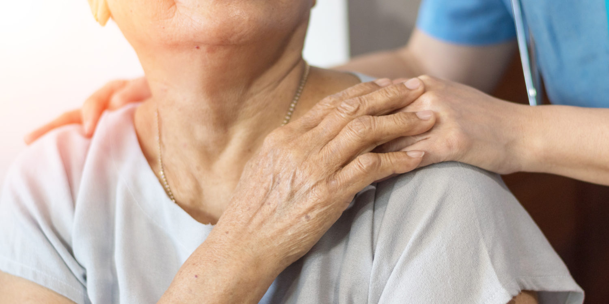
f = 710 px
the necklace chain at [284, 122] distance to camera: 50 cm
